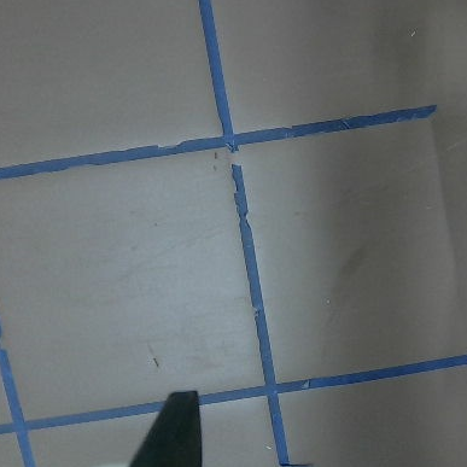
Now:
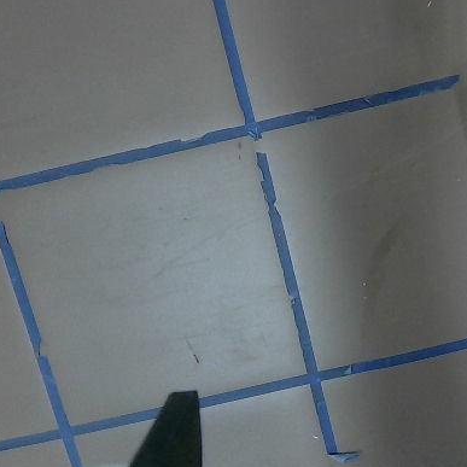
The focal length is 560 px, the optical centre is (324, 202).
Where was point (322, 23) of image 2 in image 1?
[307, 43]
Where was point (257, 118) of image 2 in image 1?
[235, 131]
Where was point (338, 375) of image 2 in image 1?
[295, 389]
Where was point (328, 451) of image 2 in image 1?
[280, 462]
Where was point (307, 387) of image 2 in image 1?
[264, 399]
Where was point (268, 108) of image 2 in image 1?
[247, 121]
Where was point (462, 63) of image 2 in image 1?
[440, 94]
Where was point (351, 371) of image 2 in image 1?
[309, 385]
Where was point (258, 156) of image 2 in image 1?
[233, 168]
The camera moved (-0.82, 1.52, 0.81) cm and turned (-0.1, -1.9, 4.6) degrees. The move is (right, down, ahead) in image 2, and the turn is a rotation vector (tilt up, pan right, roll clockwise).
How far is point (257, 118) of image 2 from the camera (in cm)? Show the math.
In image 1: (235, 131)
Lens distortion: small
Without the rotation = (235, 131) rotated by (0.1, 1.9, -4.6) degrees = (249, 137)
Parallax in y = 137 - 118 = 19 px
Pixels from centre = 137 - 202 = -65 px
Depth = (focal length × move down - pixels from centre × move ahead) / parallax = (560 × 1.52 - (-65) × 0.81) / 19 = (851.2 - (-52.65)) / 19 = 903.85 / 19 = 47.6 cm
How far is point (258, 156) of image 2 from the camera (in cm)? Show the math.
In image 1: (233, 168)
Lens distortion: small
Without the rotation = (233, 168) rotated by (0.1, 1.9, -4.6) degrees = (249, 174)
Parallax in y = 174 - 156 = 18 px
Pixels from centre = 174 - 202 = -28 px
Depth = (focal length × move down - pixels from centre × move ahead) / parallax = (560 × 1.52 - (-28) × 0.81) / 18 = (851.2 - (-22.68)) / 18 = 873.88 / 18 = 48.5 cm
